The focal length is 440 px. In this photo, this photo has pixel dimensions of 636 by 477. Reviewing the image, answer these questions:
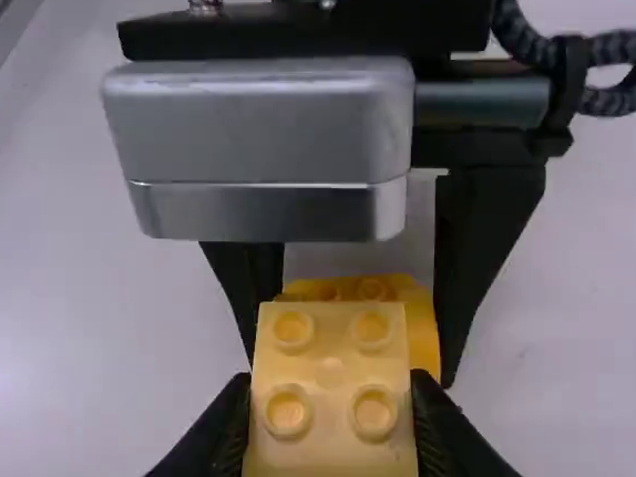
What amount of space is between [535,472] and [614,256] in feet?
0.317

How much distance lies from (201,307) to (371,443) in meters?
0.121

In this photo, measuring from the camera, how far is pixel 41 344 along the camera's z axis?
0.596 ft

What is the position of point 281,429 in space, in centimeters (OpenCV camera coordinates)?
(-0.7, 3.5, 7.9)

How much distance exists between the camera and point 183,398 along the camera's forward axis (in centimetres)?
16.6

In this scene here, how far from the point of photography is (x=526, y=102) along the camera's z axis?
87 mm

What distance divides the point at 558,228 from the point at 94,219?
216mm

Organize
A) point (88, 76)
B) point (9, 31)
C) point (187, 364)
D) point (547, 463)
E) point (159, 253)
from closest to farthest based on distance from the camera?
point (547, 463)
point (187, 364)
point (159, 253)
point (88, 76)
point (9, 31)

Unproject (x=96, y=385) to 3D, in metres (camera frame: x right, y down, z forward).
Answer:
(-0.086, 0.058, 0.171)

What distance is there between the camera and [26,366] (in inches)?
6.98

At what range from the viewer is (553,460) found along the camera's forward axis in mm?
145

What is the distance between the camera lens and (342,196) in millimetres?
74

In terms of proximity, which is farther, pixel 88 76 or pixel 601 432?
pixel 88 76

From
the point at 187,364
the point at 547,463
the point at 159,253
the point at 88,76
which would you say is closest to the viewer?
the point at 547,463

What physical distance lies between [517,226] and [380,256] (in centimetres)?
8.3

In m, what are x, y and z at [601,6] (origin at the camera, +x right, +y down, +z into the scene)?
(0.179, -0.147, 0.265)

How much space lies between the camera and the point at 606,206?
193 mm

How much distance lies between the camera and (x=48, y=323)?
0.186 m

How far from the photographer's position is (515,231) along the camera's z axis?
0.113 metres

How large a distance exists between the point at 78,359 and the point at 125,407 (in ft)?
0.101

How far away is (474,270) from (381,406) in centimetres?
5.6

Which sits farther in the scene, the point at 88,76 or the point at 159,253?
the point at 88,76

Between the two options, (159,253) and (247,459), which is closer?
(247,459)
